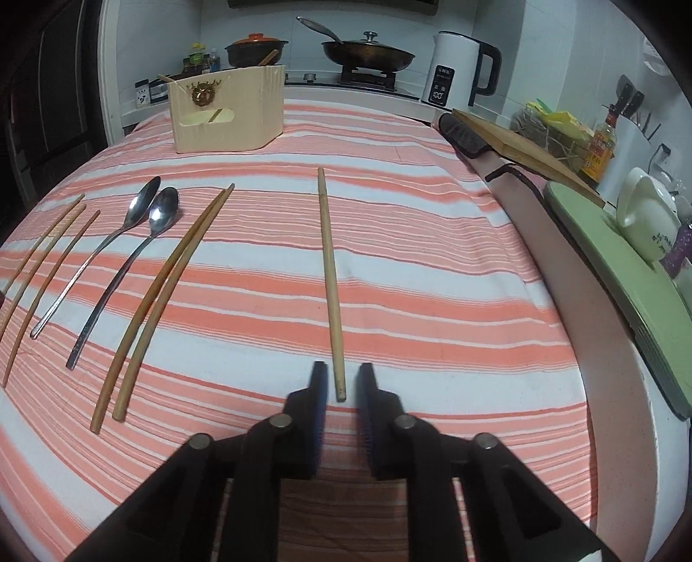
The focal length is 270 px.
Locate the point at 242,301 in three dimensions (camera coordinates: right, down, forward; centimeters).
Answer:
(-5.9, 0.2, 15.1)

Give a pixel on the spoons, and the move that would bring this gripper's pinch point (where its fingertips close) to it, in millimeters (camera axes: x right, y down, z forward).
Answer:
[163, 209], offset (-156, -114, 55)

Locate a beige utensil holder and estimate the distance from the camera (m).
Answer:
[225,113], 0.265 m

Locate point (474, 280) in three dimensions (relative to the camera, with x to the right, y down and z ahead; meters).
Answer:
(0.098, -0.014, 0.179)

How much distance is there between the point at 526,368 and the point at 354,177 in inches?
9.56

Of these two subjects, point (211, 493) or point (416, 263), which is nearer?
point (211, 493)

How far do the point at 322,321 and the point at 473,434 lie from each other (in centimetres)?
10.2

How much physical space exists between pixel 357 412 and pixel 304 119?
1.724 ft

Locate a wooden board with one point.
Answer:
[519, 143]

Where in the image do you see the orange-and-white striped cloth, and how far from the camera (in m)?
[433,303], 0.162 m

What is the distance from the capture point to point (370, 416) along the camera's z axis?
0.085 m

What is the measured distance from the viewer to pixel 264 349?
0.133m

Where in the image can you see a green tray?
(619, 268)

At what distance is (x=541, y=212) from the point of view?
0.173 meters

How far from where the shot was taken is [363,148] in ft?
1.103

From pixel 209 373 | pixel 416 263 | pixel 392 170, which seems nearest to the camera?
pixel 209 373

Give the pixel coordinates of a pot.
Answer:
[255, 48]

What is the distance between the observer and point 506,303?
0.534 ft

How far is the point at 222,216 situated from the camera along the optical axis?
205mm

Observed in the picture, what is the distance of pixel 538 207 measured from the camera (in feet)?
0.580

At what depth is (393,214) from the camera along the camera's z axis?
226 millimetres

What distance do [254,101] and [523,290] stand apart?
36.7cm

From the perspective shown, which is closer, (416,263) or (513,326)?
(513,326)
